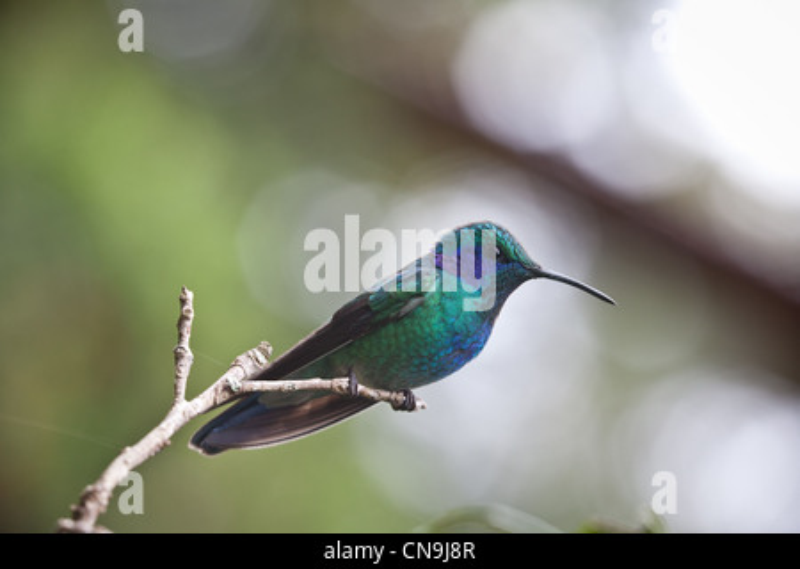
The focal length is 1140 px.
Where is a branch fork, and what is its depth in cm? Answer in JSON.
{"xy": [203, 404], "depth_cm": 27.9}
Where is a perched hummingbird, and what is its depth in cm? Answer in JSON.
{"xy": [390, 336], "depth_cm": 33.6}
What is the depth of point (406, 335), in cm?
33.5
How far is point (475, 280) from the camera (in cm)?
33.7
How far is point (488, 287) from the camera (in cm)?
33.4
